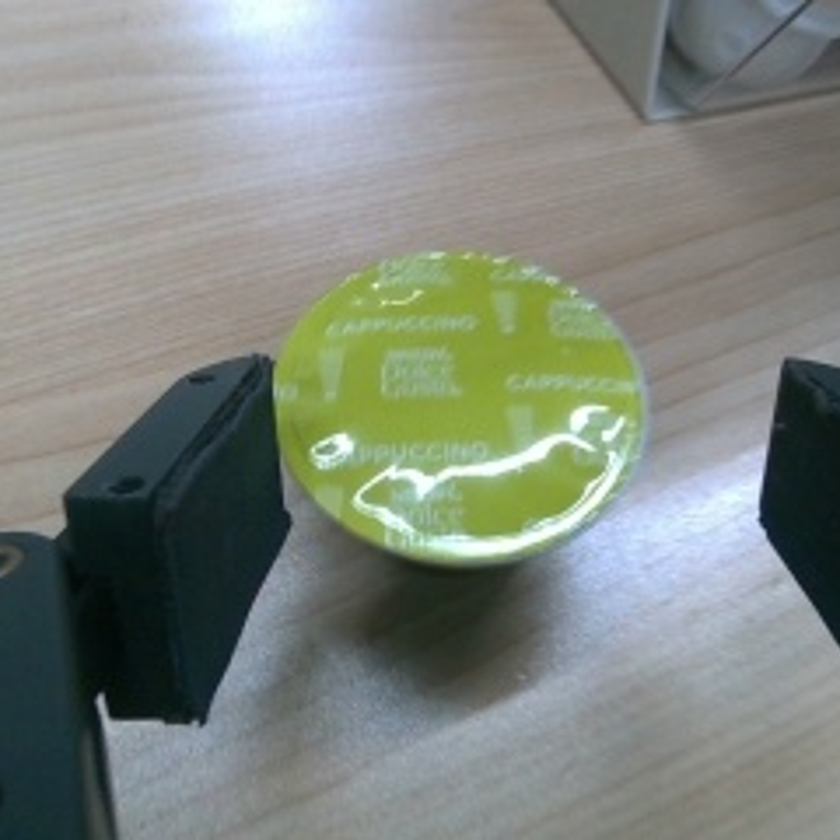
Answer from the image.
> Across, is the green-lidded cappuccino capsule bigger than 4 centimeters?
Yep.
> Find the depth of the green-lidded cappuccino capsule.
10.7 centimeters.
